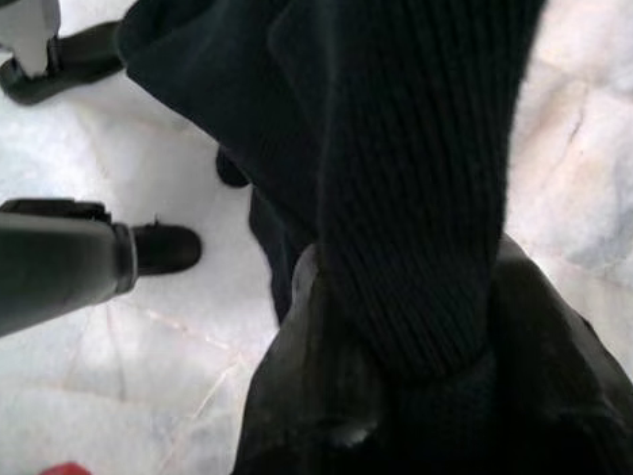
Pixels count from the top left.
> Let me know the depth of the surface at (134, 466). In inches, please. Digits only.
30.6
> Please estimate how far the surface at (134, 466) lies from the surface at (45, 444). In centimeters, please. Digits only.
12.2
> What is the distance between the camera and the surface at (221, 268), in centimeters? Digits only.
78.3
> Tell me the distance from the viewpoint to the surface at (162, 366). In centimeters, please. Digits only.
77.7
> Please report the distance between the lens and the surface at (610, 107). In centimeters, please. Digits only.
84.6
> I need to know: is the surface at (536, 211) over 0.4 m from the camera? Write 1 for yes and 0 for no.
1
